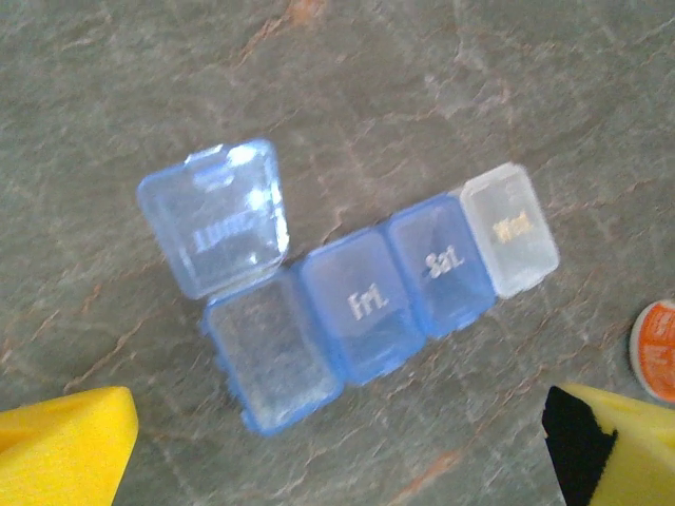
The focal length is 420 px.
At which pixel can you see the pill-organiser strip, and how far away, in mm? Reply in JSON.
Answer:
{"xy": [358, 306], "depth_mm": 122}

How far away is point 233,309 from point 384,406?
0.203 ft

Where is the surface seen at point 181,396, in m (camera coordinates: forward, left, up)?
(0.122, 0.045, -0.042)

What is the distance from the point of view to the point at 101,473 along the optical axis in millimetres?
83

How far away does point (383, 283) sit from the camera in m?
0.12

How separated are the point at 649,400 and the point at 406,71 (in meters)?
0.18

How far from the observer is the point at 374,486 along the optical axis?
0.457 ft

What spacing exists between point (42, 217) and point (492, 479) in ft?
0.57

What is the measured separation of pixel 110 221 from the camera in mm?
119

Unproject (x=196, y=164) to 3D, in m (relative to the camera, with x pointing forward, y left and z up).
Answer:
(0.125, 0.041, 0.027)

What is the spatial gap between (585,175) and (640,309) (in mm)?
65

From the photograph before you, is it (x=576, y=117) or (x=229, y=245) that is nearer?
(x=229, y=245)

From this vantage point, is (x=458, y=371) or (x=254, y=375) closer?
(x=254, y=375)

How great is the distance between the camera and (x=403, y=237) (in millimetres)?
124

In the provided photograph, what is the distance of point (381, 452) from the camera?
14.1 centimetres

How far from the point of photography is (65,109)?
118 millimetres

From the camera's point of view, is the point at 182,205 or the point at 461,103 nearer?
the point at 182,205

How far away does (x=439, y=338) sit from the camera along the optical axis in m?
0.15
